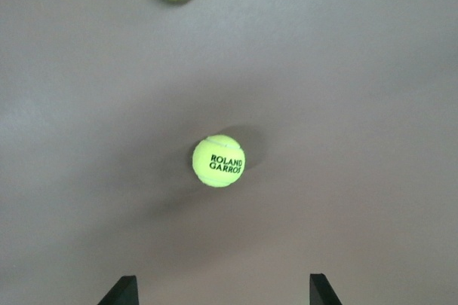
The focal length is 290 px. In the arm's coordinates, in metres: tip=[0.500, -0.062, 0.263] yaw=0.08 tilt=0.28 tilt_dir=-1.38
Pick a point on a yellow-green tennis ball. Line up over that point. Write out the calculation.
Yellow-green tennis ball: pixel (219, 157)
Spot straight below the gripper: (226, 154)
Offset right in the image ≈ -0.009 m
Offset up in the image ≈ -0.002 m
Image right, in the arm's axes = (cos(yaw), sin(yaw)) = (cos(0.08), sin(0.08)) = (0.997, 0.080)
Image up, in the arm's axes = (-sin(yaw), cos(yaw)) = (-0.080, 0.997)
Move = offset right * image right + offset up * image up = -0.009 * (0.997, 0.080) + (-0.002) * (-0.080, 0.997) = (-0.009, -0.003) m
Goal = tip + move = (0.500, -0.062) + (-0.009, -0.003) = (0.491, -0.065) m
Distance to move = sqrt((-0.009)^2 + (-0.003)^2) = 0.009 m
Lined up before the move (within 0.02 m)? 0.009 < 0.02, so yes
